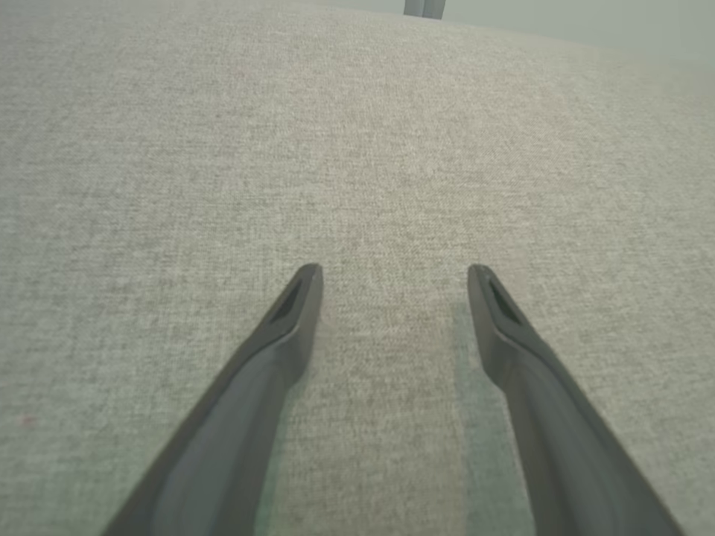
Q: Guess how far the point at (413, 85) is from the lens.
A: Roughly 19.0 cm
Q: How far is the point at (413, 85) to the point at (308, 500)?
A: Roughly 19.0 cm
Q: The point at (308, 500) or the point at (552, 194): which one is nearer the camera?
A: The point at (308, 500)
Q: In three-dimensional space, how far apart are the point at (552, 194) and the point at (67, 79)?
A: Roughly 22.0 cm
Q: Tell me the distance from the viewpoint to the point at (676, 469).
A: Roughly 9.2 cm
